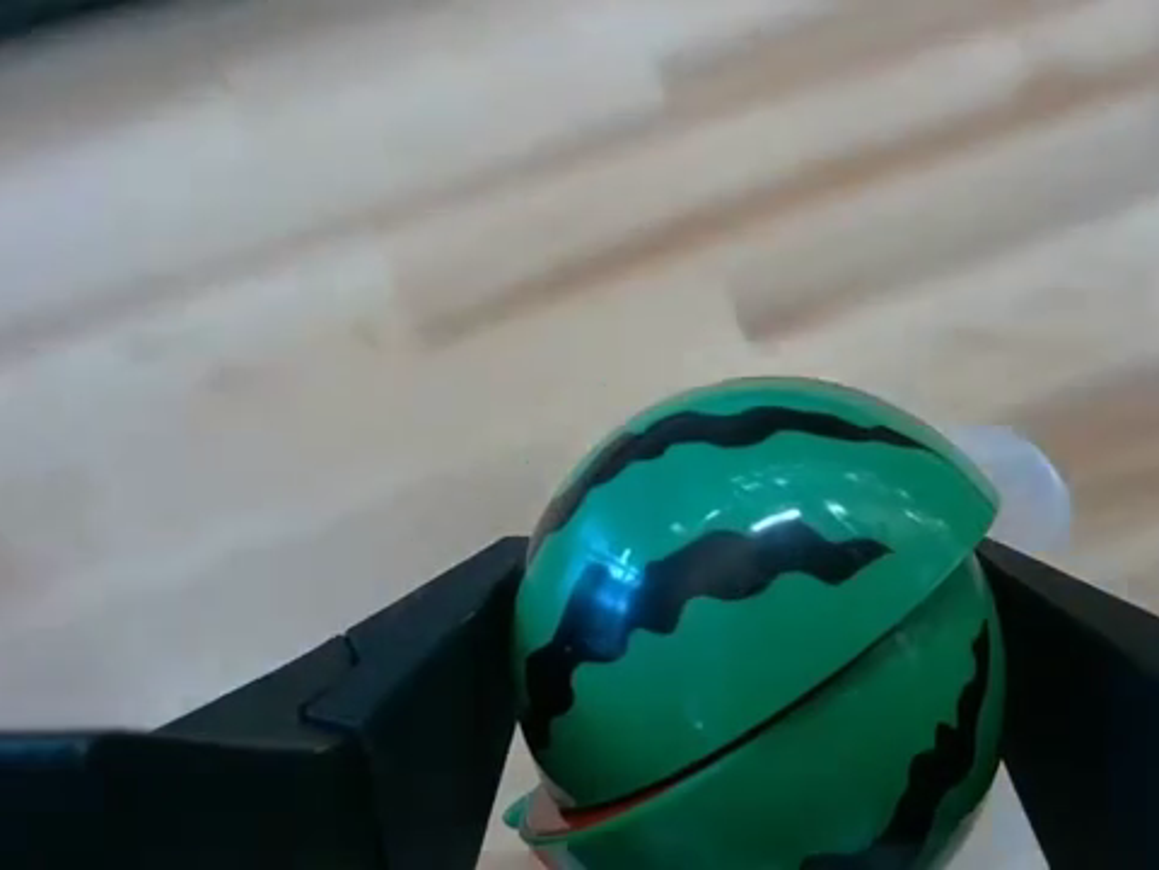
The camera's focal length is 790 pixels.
- If the arm reached for the image centre instead of the dark green striped melon ball, which way would it be off from the dark green striped melon ball, right or left?
[A] right
[B] left
- [B] left
- If the frame stays fixed, which way must the picture move to put the round dark green toy melon in the centre, left or right?
[A] right
[B] left
- [B] left
